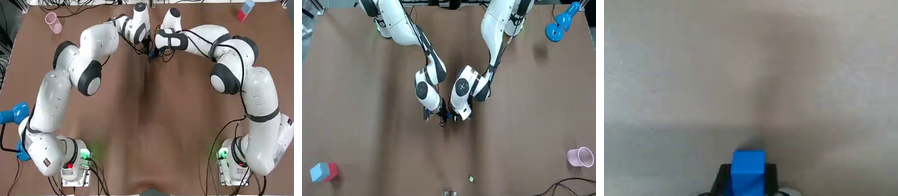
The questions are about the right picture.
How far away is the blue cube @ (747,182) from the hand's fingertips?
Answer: 1.7 cm
